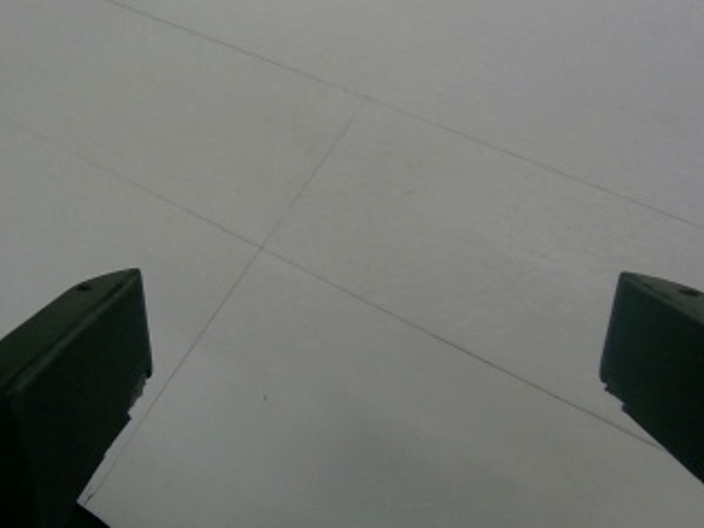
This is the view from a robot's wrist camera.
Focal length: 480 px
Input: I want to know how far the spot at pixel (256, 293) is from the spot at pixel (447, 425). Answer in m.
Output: about 0.086 m
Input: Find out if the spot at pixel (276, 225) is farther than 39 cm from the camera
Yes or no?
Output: no
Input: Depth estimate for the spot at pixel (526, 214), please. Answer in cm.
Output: about 20.5 cm
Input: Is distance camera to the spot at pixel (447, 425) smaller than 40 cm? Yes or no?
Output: yes
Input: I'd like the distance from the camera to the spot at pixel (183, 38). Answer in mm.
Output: about 249 mm
